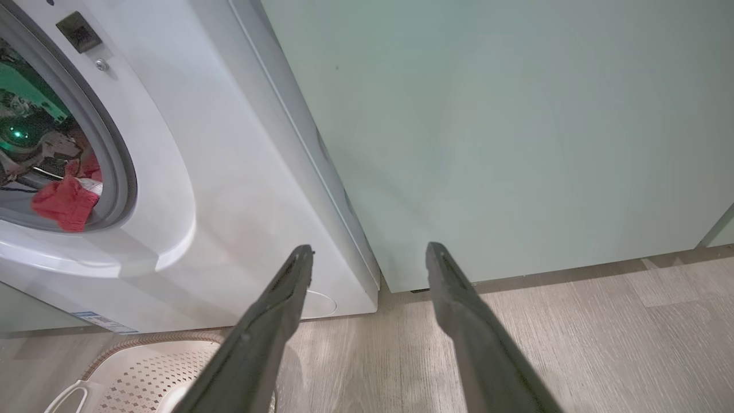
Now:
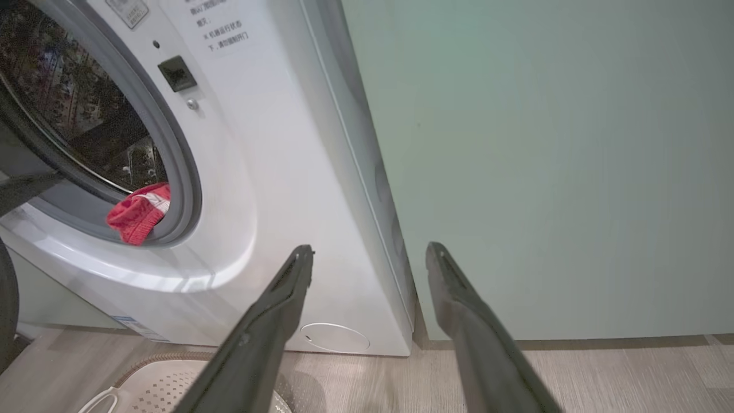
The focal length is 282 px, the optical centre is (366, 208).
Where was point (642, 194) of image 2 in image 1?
[567, 125]
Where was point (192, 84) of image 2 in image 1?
[97, 42]
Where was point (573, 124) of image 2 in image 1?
[493, 55]
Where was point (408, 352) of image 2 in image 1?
[375, 309]
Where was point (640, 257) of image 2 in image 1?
[572, 189]
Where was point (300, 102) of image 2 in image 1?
[213, 50]
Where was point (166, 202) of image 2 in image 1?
[99, 184]
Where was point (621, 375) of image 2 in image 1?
[570, 305]
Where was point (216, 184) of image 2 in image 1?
[147, 155]
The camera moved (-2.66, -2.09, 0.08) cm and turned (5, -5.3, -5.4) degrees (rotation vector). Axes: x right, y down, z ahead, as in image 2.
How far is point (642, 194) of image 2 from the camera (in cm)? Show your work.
Same point in image 1: (567, 125)
Lens distortion: too large to triangulate
Depth by eye ≈ 20.9 cm
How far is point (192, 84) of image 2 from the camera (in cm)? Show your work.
Same point in image 1: (97, 42)
Lens distortion: too large to triangulate
Depth by eye ≈ 21.0 cm
